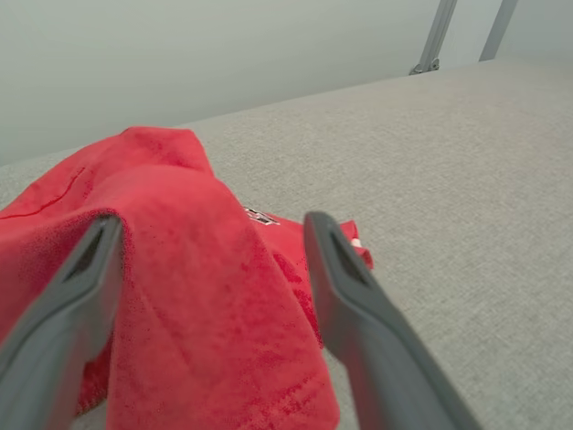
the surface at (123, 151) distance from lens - 0.184 m
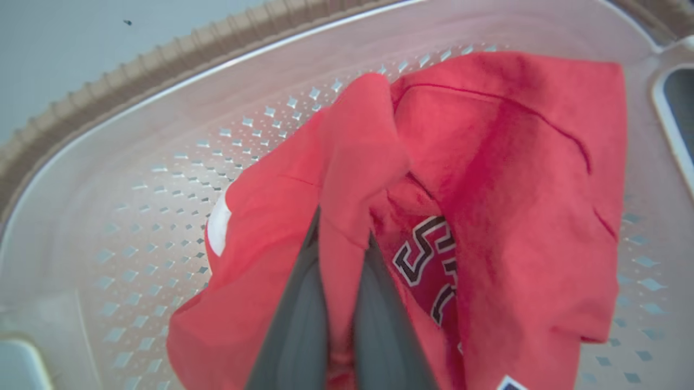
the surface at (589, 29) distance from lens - 0.115 m
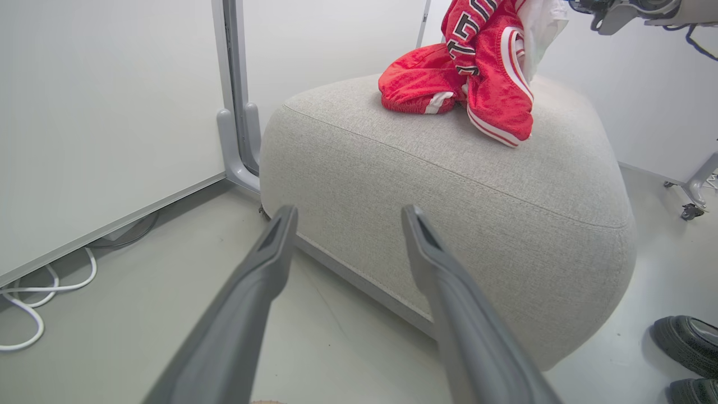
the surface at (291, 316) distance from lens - 0.507 m
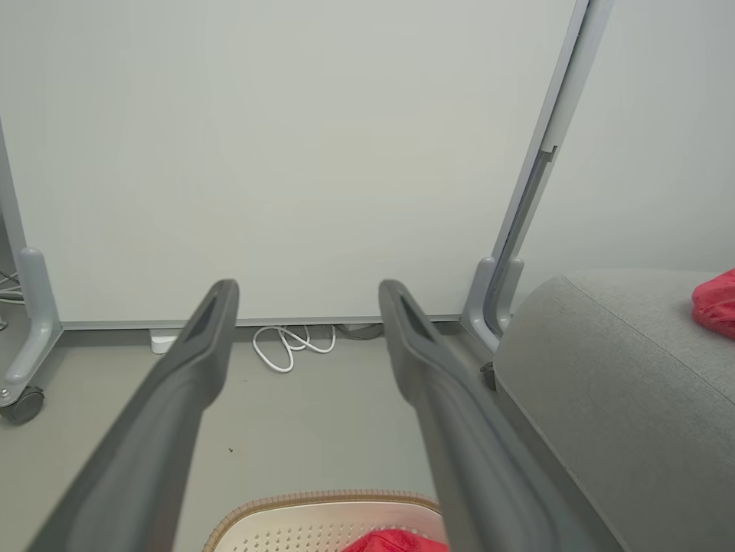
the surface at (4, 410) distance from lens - 0.551 m
